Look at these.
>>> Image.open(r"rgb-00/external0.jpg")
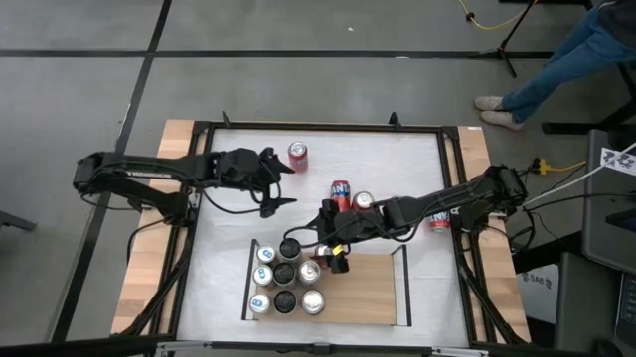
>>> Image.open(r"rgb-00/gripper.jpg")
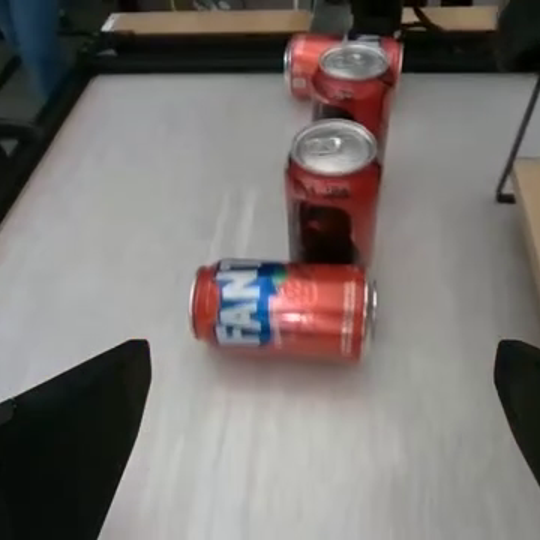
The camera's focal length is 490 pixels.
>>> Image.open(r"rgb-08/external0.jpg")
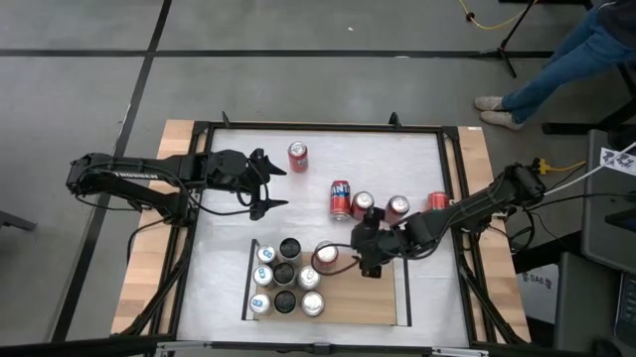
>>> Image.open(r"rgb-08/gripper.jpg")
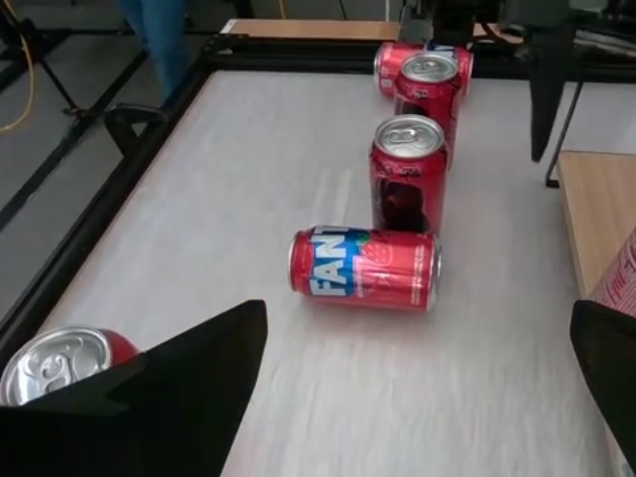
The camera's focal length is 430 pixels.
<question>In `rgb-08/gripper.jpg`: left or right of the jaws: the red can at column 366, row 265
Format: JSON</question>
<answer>{"estimate": "left"}</answer>
